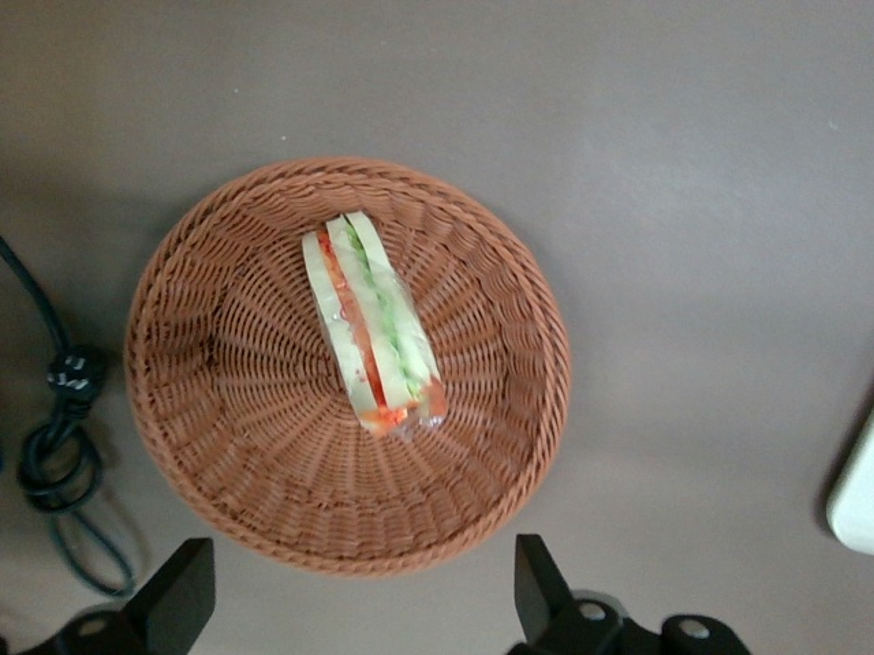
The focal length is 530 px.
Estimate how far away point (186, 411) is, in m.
0.371
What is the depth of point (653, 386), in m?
0.401
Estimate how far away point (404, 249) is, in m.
0.361
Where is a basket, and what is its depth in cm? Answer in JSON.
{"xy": [220, 411], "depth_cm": 39.1}
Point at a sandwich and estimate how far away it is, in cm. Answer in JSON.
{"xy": [372, 324], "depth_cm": 29.9}
